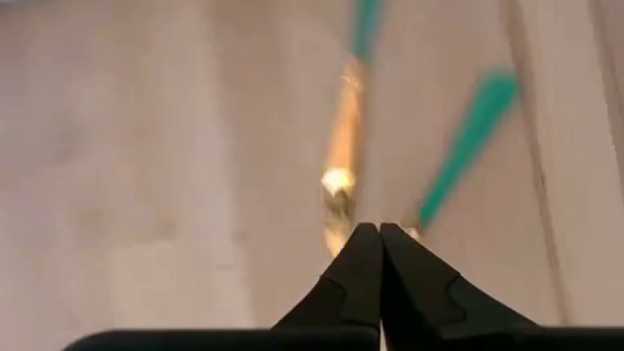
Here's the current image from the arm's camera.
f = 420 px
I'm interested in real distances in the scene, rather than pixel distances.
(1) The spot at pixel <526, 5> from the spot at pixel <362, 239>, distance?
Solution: roughly 22.0 cm
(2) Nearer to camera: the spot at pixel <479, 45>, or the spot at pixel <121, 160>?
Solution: the spot at pixel <479, 45>
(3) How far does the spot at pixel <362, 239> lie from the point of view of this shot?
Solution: roughly 9.4 cm
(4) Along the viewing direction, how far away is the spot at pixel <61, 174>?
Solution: roughly 30.4 cm
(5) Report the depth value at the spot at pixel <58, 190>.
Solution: roughly 30.5 cm
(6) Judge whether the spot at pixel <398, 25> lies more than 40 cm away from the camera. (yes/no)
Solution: no
